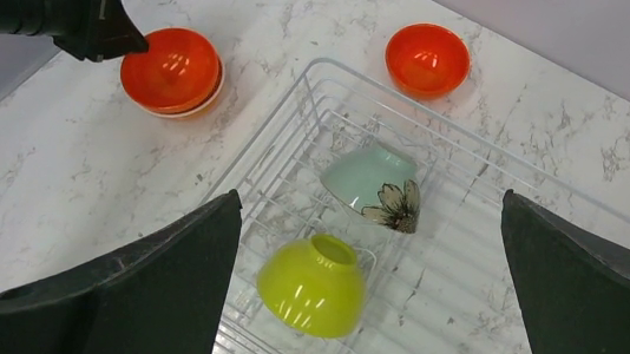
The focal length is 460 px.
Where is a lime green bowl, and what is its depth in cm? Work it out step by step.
Position in the image: (310, 283)
Edge pixels: (296, 241), (328, 337)
Span in the image = √((328 − 296)² + (337 − 241)²) = 101 px
Real span ≈ 9.3 cm
Distance = focal length × real span / span in the image = 460 × 9.3 / 101 = 42.4 cm
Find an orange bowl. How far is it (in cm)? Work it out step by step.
Position in the image: (169, 79)
Edge pixels: (139, 104), (204, 39)
Span in the image = √((204 − 139)² + (104 − 39)²) = 92 px
Real span ≈ 11.5 cm
Distance = focal length × real span / span in the image = 460 × 11.5 / 92 = 57.5 cm
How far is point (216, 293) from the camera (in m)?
0.126
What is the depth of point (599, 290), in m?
0.085
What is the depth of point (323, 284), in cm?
42.1
